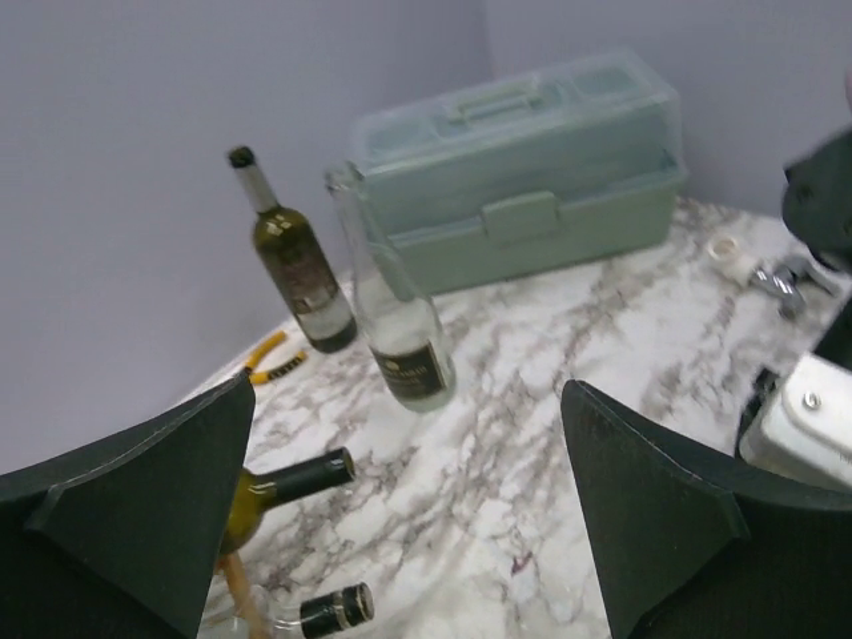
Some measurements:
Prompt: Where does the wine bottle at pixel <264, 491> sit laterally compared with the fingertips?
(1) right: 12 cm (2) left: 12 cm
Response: (2) left: 12 cm

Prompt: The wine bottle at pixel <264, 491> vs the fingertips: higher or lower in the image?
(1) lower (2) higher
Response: (1) lower

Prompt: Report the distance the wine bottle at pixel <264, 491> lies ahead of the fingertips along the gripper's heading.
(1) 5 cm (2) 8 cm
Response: (2) 8 cm

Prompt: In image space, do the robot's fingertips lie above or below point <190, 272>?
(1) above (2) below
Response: (2) below

